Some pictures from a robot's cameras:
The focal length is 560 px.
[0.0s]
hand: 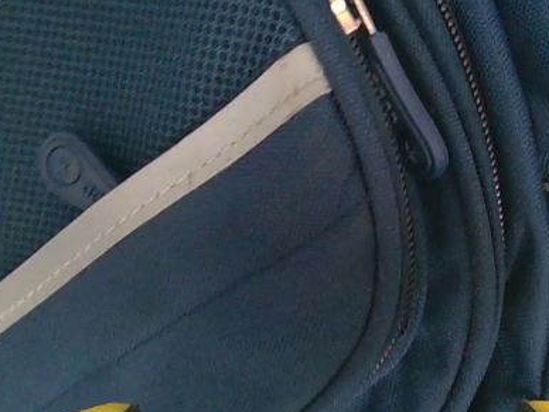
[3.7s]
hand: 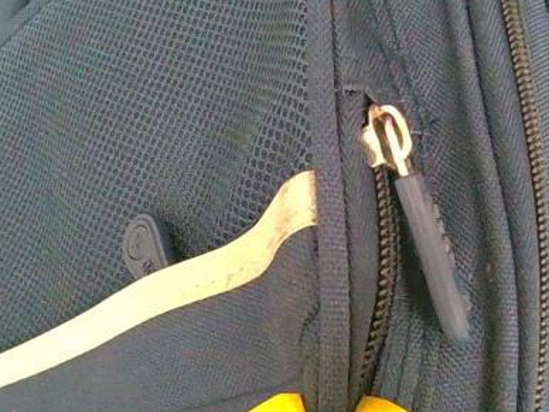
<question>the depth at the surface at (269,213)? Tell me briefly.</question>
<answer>11.5 cm, roughly.</answer>
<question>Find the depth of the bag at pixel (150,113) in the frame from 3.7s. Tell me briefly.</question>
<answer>Somewhere near 13.9 cm.</answer>
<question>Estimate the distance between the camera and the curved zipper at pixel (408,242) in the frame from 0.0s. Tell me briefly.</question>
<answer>About 10.1 cm.</answer>
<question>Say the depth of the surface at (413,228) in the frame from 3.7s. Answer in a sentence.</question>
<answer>The surface at (413,228) in the frame from 3.7s sits about 10.0 cm away.</answer>
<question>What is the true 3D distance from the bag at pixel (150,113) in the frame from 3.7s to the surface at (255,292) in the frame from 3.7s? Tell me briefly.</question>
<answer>Just about 5.2 cm.</answer>
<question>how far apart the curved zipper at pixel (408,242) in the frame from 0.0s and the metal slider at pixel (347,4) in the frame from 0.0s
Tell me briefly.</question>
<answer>About 4.4 cm.</answer>
